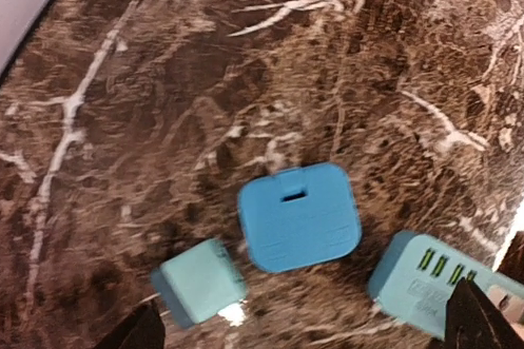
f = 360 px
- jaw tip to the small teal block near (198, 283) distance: 11.1 centimetres
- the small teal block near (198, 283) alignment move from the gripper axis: Left by 4.4 centimetres and down by 6.8 centimetres
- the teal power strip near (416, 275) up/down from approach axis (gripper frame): Down by 5.7 centimetres
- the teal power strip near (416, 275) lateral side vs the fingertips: Right
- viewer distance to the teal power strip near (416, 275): 17.7 centimetres
